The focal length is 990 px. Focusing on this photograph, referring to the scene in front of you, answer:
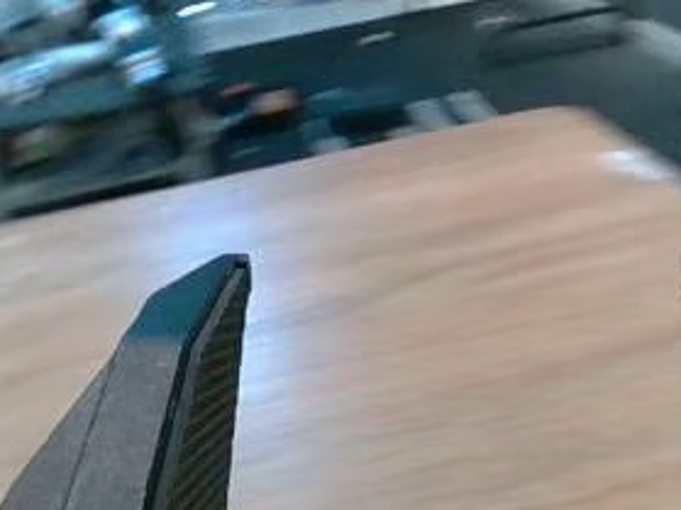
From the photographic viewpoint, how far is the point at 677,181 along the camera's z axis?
0.559m

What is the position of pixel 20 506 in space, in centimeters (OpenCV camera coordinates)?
(-2.2, 1.7, 7.2)

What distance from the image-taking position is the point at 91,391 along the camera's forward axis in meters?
0.083

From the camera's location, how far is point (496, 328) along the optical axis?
45.0cm

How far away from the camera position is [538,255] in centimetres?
50.6

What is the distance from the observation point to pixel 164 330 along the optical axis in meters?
0.086

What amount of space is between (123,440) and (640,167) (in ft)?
1.839

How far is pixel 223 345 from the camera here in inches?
3.67

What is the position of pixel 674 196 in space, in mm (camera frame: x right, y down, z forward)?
(184, -33, 542)

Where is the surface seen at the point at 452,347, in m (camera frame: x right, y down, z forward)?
(0.049, 0.040, 0.442)

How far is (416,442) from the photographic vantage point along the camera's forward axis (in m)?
0.387

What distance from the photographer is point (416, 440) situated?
1.275 ft

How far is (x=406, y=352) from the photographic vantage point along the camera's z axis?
44.4 centimetres
